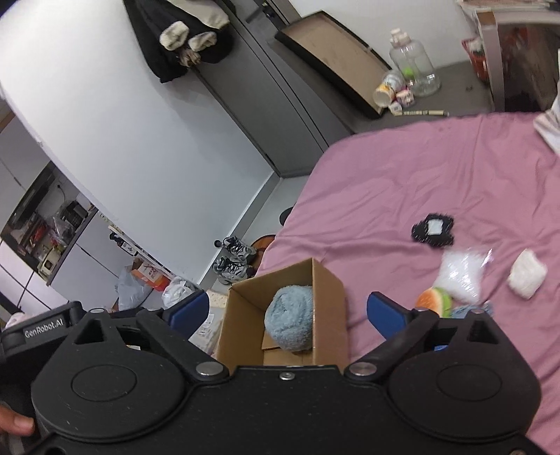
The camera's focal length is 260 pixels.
**Of the two, the surface at 405,204 and the surface at 186,232, which is closest to the camera?**
surface at 405,204

**Roughly how far is the pink bedspread at 419,182 from the burger plush at 433,300 in the actual scene (meters)? Digits only.**
0.250

**Give the depth of the burger plush at 433,300 relative to the camera. Use meters. Digits only.**
0.253

**farther from camera: the pink bedspread at 419,182 or the surface at 267,139?**
surface at 267,139

**What's the distance between the surface at 267,139 and the surface at 186,232 (meters)? Digits only.**
0.753

**Say the depth of the surface at 333,56. Use meters. Digits only.**
0.723

**Which is more close to camera, the surface at 342,202 or the surface at 443,336?**
surface at 443,336

**Can you tell how far the surface at 193,216 is from the camera (meters)? Digits only.**
1.405

